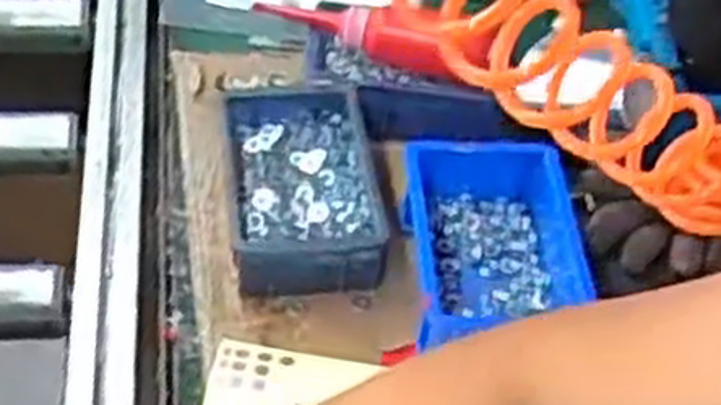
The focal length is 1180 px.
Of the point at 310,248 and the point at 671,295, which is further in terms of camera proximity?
the point at 310,248

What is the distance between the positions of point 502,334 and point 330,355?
308mm

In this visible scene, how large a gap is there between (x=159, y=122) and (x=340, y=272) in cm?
21.3

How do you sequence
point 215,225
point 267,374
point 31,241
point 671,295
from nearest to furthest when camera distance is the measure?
point 671,295
point 267,374
point 215,225
point 31,241

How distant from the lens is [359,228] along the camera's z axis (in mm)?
725

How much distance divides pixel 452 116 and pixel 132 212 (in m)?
0.228

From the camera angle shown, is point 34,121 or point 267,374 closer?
point 267,374

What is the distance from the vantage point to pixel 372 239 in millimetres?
709

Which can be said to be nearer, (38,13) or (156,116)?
(156,116)

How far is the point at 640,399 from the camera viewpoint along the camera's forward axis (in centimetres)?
36.4

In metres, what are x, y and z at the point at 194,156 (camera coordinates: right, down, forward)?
(-0.112, -0.031, 0.794)

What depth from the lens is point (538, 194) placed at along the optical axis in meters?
0.774

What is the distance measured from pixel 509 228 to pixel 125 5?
390 mm

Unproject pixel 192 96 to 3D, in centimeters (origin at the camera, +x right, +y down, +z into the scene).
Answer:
(-12.0, -7.5, 84.0)

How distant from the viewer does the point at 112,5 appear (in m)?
0.959

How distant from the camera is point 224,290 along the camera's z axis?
72.8 centimetres

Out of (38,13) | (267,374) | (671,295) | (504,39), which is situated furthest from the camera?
(38,13)

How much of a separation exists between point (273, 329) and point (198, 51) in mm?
260

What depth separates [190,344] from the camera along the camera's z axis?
2.294 feet

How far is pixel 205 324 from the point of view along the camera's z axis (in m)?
0.710

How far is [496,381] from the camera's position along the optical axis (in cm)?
38.0

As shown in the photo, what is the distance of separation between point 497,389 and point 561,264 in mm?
387

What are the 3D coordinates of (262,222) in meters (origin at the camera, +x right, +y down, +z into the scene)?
(-0.060, 0.012, 0.727)
